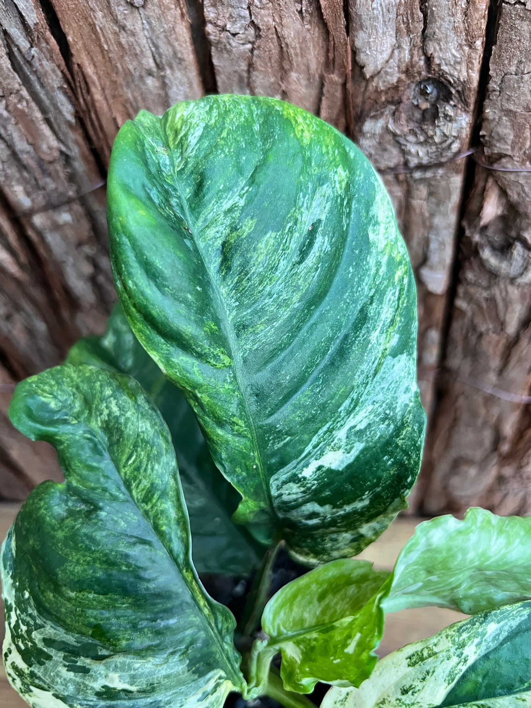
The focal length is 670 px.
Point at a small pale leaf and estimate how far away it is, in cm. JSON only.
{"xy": [326, 625], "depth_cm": 19.7}
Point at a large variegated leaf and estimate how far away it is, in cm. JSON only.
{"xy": [274, 311], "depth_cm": 19.1}
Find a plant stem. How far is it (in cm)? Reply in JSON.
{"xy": [258, 592], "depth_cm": 24.6}
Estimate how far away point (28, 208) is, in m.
0.274
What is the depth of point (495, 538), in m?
0.204
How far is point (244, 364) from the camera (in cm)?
19.4
